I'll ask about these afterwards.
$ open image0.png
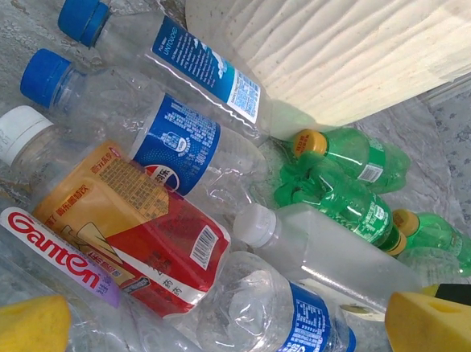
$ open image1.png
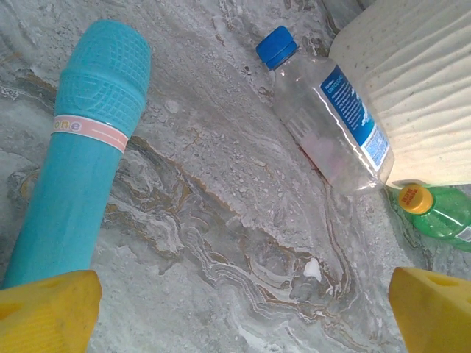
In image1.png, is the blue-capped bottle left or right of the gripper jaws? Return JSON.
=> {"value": "right"}
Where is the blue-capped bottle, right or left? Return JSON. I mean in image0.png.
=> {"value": "left"}
